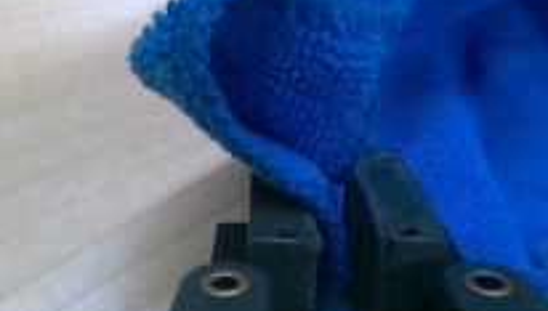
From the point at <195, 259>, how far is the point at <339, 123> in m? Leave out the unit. 0.069
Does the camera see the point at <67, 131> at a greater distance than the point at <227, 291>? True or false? true
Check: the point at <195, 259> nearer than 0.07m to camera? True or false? false
